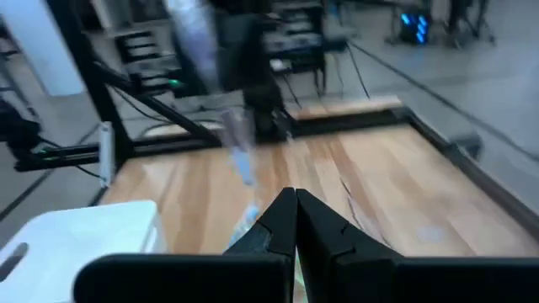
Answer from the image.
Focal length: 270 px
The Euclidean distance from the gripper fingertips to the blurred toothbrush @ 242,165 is 14.1cm.
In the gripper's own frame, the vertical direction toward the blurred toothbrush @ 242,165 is down.
